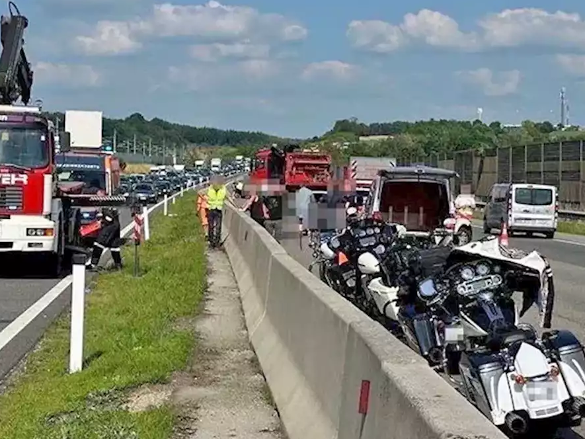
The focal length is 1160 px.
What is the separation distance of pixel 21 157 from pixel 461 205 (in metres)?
9.18

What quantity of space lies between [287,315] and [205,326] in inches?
143

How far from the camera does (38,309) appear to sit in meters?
15.5

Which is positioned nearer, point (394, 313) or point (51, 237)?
point (394, 313)

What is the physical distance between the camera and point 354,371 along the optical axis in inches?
254

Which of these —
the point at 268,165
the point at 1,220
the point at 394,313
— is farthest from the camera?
the point at 268,165

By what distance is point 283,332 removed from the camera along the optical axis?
33.5 feet

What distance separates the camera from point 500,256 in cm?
897

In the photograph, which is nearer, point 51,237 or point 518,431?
point 518,431

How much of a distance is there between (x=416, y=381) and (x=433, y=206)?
16.1 meters

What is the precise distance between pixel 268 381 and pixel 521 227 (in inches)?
1209

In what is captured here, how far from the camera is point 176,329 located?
13025 mm

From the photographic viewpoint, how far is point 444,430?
4486mm

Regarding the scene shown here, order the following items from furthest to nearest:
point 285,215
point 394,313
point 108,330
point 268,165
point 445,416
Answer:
point 268,165 > point 285,215 > point 108,330 > point 394,313 > point 445,416

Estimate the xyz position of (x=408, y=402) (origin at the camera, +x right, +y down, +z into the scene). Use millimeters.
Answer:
(501, 787, 5019)

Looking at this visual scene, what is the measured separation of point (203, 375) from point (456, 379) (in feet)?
8.96

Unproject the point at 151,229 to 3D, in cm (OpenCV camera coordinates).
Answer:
(-446, 32, 3665)

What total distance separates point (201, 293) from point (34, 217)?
13.3 feet

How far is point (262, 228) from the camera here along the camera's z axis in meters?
19.4

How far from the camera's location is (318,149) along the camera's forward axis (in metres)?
60.1

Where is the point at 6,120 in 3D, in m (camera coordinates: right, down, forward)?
(-4.75, -1.64, 19.17)

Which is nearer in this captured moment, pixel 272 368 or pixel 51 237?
pixel 272 368

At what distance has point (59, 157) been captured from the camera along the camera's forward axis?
21873 millimetres
